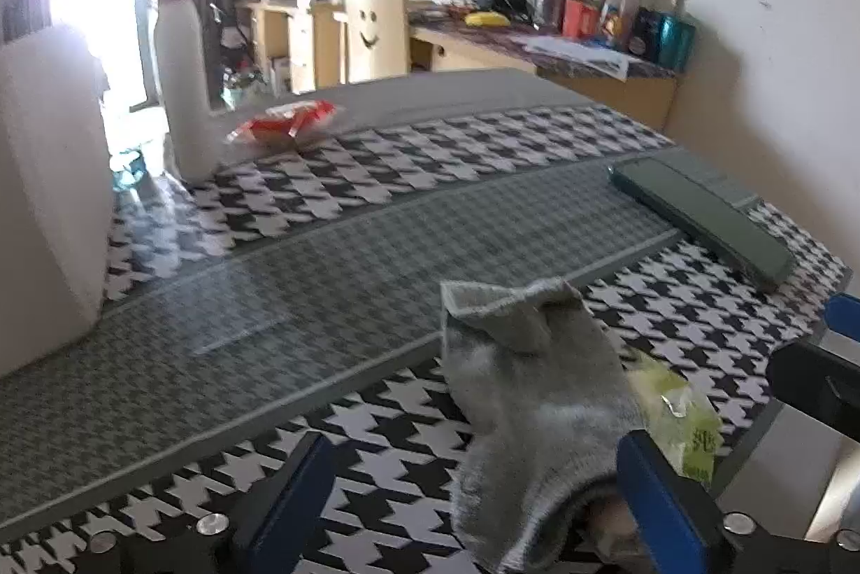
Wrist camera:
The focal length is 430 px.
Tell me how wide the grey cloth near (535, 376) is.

6.1 centimetres.

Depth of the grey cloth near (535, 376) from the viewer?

17.5 centimetres.

